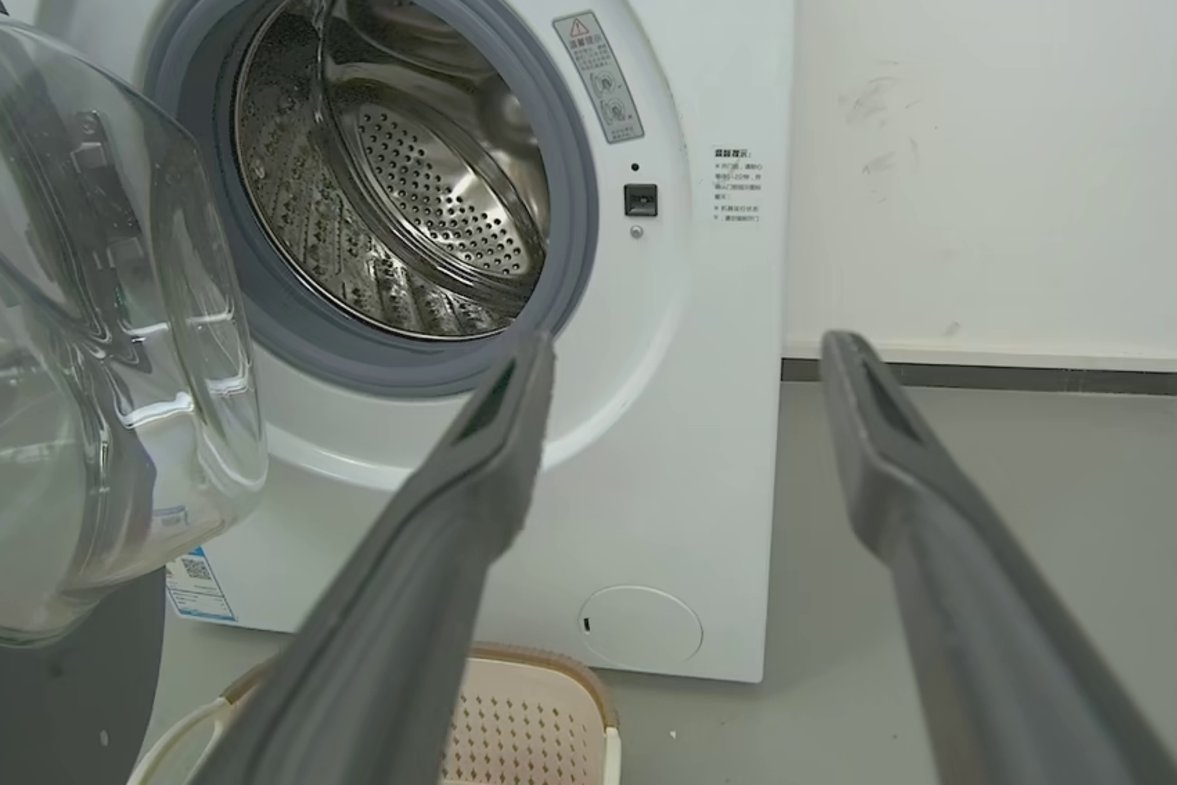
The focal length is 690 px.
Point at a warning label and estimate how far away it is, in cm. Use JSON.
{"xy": [578, 26], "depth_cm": 42.2}
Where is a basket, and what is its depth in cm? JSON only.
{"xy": [535, 723], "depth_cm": 54.1}
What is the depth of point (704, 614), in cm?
60.0
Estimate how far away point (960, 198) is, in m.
1.00
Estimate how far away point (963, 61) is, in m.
0.93
